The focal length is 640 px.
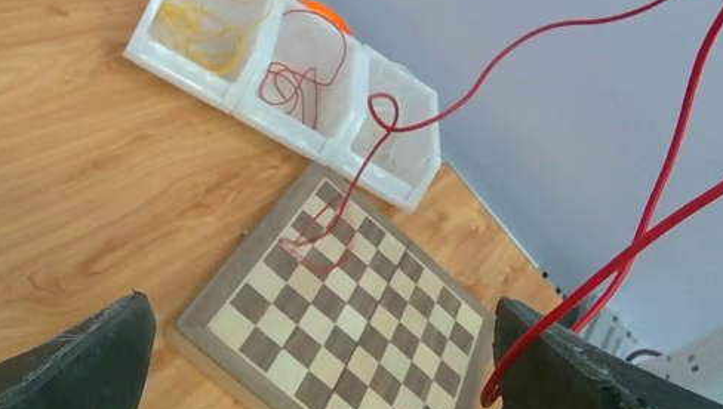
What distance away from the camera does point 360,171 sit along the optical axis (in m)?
0.727

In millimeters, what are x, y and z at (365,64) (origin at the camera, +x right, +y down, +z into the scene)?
(3, -169, 785)

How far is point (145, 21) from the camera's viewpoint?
620 millimetres

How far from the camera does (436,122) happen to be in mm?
813

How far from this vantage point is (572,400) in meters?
0.102

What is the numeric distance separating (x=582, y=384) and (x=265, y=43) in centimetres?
63.6

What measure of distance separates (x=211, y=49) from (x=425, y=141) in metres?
0.278

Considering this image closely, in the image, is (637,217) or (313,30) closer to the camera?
(313,30)

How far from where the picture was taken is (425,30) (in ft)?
3.170

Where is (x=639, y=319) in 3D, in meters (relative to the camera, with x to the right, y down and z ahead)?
(0.409, 0.170, 0.961)

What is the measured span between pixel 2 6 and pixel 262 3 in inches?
10.96

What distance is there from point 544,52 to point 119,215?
61.3 cm

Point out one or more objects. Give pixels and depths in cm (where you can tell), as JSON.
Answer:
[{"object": "white three-part tray", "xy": [291, 126], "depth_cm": 69.4}, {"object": "red cable", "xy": [575, 22]}]

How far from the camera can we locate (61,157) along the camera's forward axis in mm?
547

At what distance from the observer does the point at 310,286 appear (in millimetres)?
606

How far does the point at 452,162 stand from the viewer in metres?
1.019

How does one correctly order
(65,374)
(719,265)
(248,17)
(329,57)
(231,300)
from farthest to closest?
(719,265) > (329,57) > (248,17) > (231,300) > (65,374)

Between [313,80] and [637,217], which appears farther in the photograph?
[637,217]
